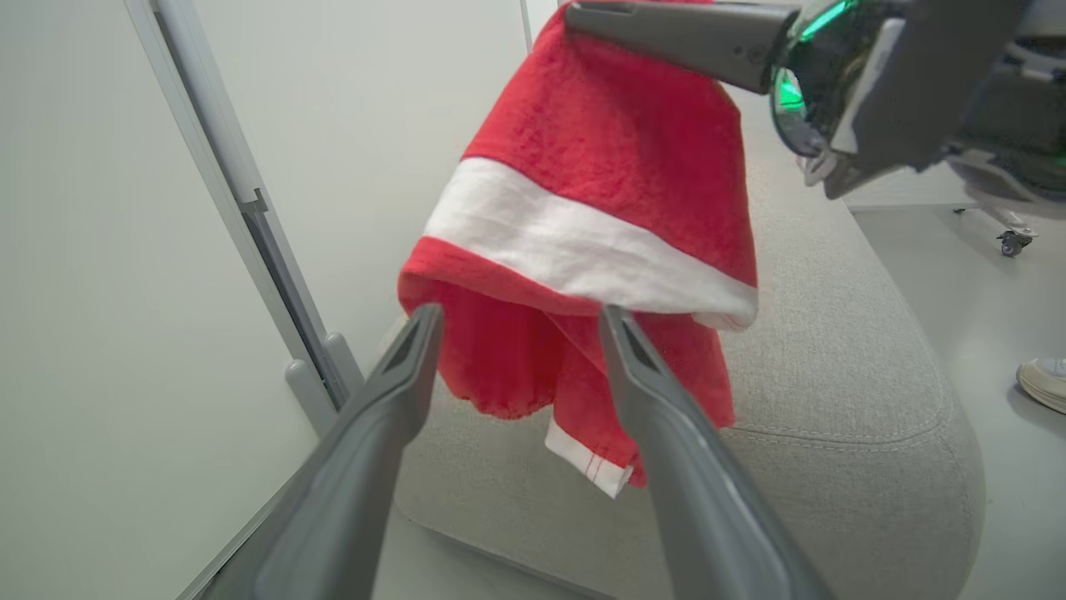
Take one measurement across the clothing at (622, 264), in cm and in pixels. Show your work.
True span ≈ 12.9 cm
Endpoints: (461, 162), (723, 328)
Span in the image = √((723 − 461)² + (328 − 162)²) = 310 px
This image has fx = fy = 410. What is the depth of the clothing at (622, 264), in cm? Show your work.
Distance from the camera = focal length × true span ÷ span in the image = 410 × 12.9 ÷ 310 = 17.1 cm
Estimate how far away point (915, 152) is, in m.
0.101
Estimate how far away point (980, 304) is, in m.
0.893
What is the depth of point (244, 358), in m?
0.574
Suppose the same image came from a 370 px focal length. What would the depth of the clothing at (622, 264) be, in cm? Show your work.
Distance from the camera = focal length × true span ÷ span in the image = 370 × 12.9 ÷ 310 = 15.4 cm
